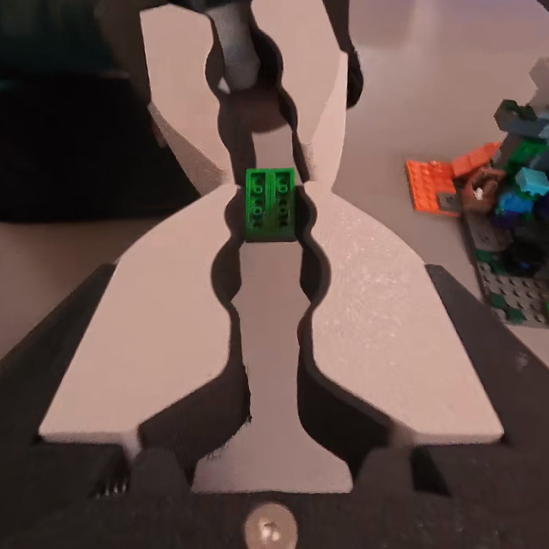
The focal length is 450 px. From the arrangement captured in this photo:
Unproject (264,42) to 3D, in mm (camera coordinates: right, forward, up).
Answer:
(-4, 155, 87)

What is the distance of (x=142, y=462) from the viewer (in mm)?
63

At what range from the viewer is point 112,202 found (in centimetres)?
25.8

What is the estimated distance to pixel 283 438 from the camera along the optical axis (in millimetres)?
213

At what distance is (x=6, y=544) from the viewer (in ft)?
0.172

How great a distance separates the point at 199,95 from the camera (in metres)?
0.150

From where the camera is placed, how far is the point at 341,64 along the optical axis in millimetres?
148

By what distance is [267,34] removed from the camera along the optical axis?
15.2 cm

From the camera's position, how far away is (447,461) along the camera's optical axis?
2.53 inches

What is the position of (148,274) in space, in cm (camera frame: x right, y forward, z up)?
(-2.6, 9.2, 0.1)

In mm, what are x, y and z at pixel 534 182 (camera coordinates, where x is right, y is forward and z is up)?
(156, 264, 58)

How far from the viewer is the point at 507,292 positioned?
26.9 centimetres
